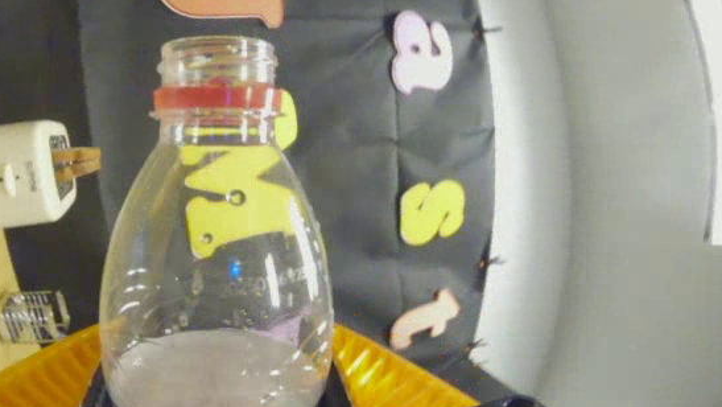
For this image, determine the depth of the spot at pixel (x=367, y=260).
115.1 centimeters
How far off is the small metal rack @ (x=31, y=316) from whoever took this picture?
46.5 centimeters
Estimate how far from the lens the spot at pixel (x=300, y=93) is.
92.1 centimeters
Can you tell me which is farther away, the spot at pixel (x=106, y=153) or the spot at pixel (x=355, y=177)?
the spot at pixel (x=355, y=177)
